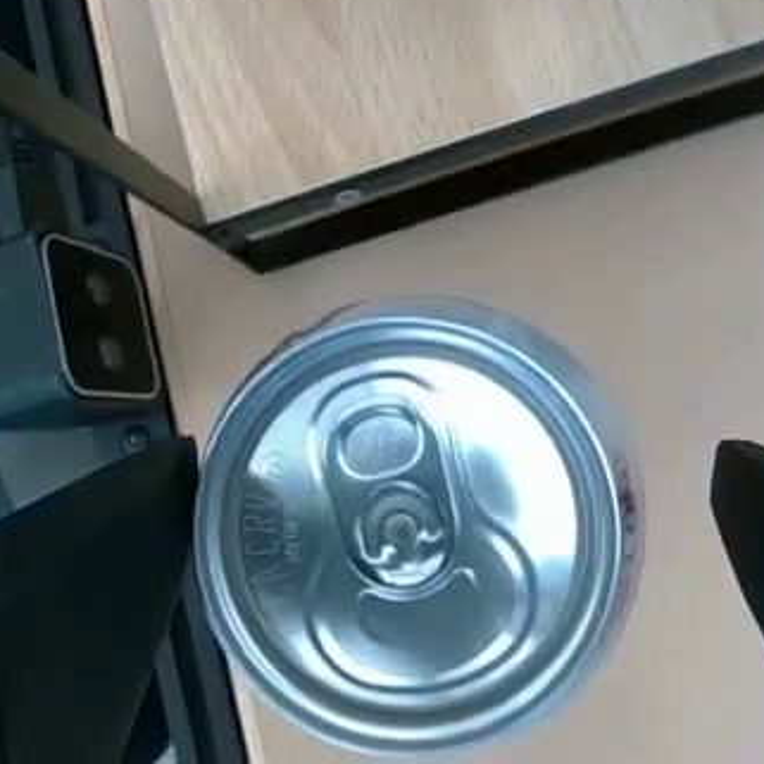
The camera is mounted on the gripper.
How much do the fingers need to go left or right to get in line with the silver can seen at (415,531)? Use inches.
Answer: left: 0.3
